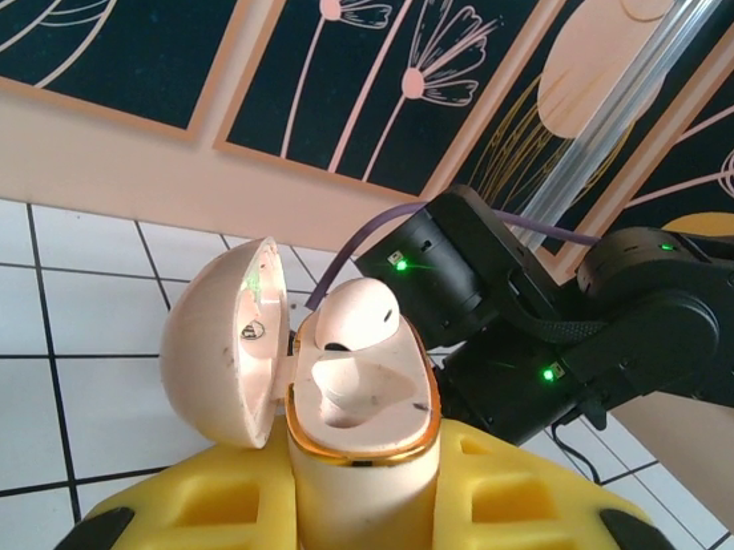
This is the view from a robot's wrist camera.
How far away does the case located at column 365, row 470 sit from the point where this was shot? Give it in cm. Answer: approximately 7 centimeters
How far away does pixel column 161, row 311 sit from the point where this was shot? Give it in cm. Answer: approximately 45 centimeters
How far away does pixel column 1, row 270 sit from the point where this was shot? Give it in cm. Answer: approximately 39 centimeters
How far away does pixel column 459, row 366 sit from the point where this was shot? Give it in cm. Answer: approximately 27 centimeters
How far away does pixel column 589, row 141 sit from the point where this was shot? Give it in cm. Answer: approximately 85 centimeters
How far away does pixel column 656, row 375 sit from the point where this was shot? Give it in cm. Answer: approximately 21 centimeters
